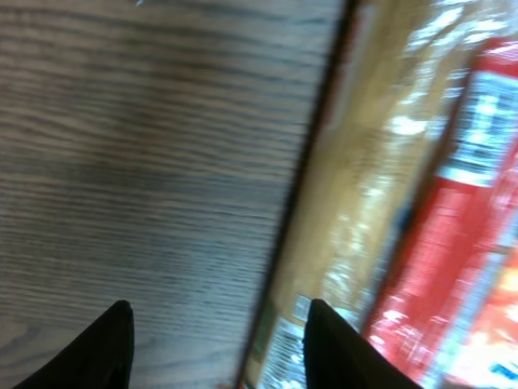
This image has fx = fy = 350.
fingertips to the barcode near (500, 93), forward component along the approach axis only?

3.6 cm

Seen from my wrist camera, is the barcode near (500, 93) above or below my line, and how far?

up by 5.4 cm

Which side would I find the barcode near (500, 93) on relative to my fingers, left or right?

right

